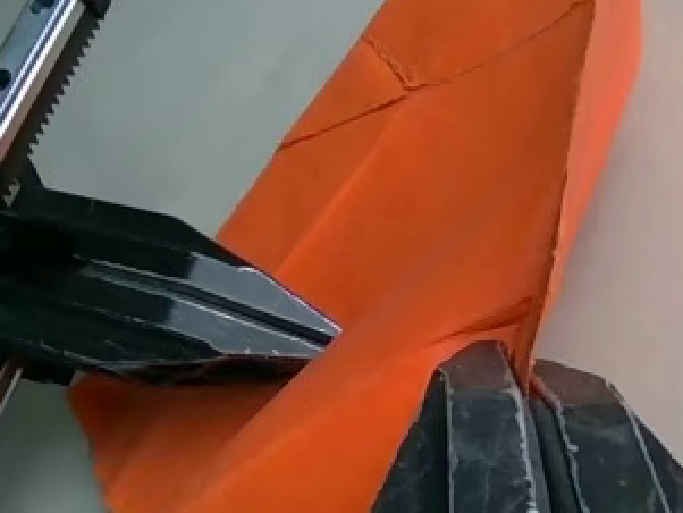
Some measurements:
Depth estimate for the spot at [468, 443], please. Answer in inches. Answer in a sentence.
Its depth is about 2.8 inches.
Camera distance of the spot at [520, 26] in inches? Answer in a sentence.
The camera is 6.7 inches from the spot at [520, 26].
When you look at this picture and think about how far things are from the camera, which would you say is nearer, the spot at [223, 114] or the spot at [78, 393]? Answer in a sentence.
That's the spot at [78, 393].
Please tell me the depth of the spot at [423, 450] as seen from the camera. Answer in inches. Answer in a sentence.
The spot at [423, 450] sits about 2.9 inches away.
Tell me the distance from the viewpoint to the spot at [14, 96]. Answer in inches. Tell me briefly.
6.5 inches, roughly.
